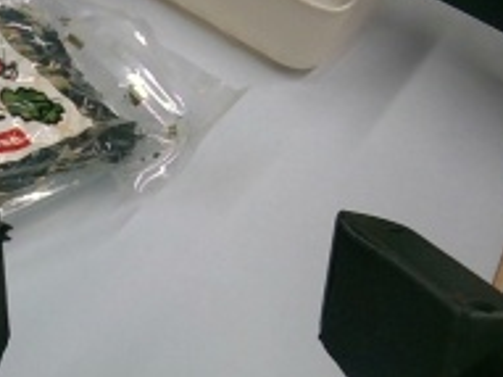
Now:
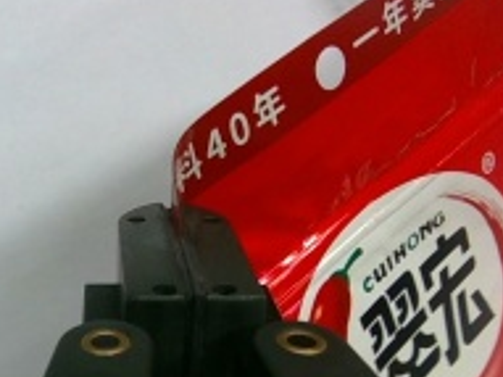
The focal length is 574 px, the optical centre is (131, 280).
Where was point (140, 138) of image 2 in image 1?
out of view
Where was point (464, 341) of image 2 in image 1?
out of view
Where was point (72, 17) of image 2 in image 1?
out of view
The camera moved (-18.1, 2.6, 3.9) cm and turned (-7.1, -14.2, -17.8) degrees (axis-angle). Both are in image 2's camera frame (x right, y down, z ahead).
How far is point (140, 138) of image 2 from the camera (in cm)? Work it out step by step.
Match in image 1: out of view, so can't triangulate
Estimated depth ~ 17.5 cm
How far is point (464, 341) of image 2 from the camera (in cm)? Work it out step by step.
Match in image 1: out of view, so can't triangulate
Estimated depth ~ 13.0 cm
